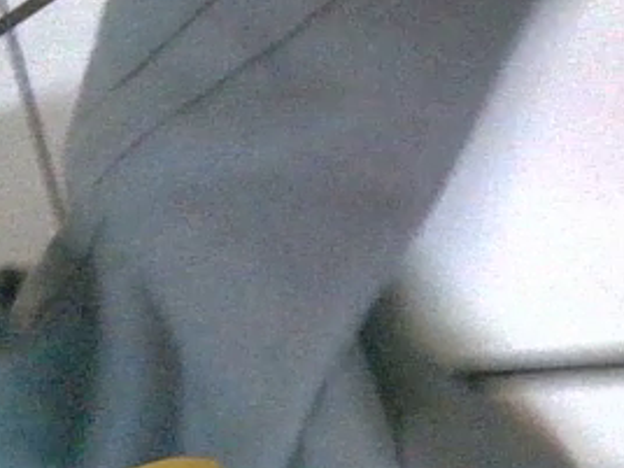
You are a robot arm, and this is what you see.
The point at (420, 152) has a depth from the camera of 6 in.
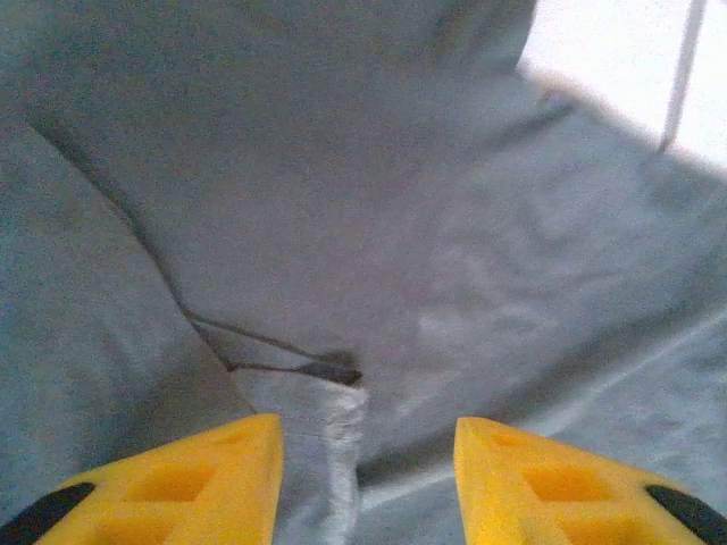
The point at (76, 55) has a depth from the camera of 6 in.
